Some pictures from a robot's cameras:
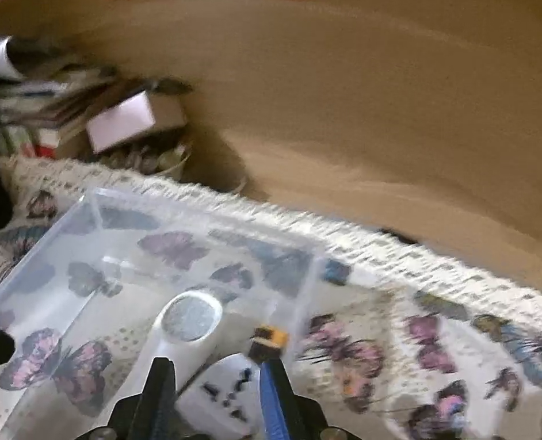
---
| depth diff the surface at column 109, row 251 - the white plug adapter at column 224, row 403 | 11.3 centimeters |
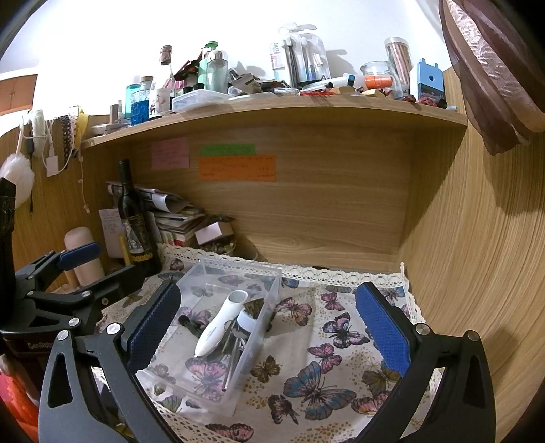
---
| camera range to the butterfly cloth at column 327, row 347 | 27.7 centimeters |
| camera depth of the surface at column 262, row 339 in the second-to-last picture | 21.3 centimeters |
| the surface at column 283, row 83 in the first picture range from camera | 31.6 centimeters |
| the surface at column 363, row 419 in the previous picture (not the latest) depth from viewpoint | 18.9 centimeters |
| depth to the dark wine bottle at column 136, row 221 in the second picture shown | 40.8 centimeters |
